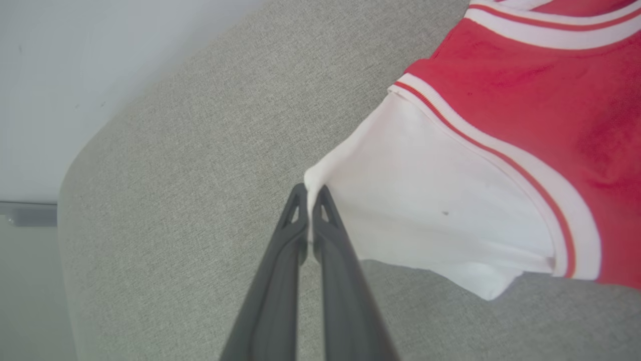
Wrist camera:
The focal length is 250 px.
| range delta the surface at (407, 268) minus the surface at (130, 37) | -203 millimetres |
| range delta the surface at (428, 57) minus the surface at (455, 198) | 40 millimetres |
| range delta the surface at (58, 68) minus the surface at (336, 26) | 137 millimetres |
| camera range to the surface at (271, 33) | 230 millimetres |
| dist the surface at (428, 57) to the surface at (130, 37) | 424 millimetres |
